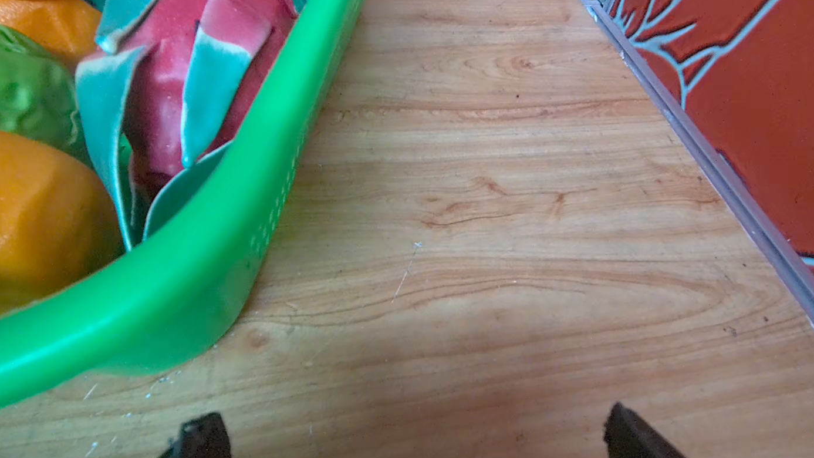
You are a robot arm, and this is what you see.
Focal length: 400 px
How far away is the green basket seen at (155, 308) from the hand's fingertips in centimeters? approx. 6.1 cm
